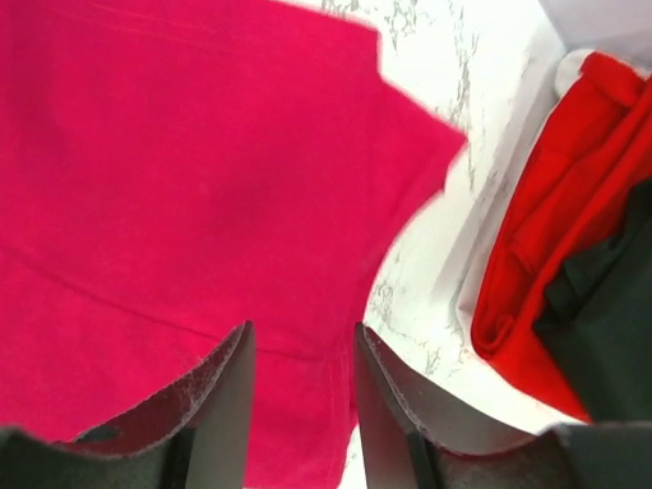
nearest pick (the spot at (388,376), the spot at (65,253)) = spot at (388,376)
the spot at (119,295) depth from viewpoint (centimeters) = 22.0
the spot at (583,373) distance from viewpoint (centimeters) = 27.6
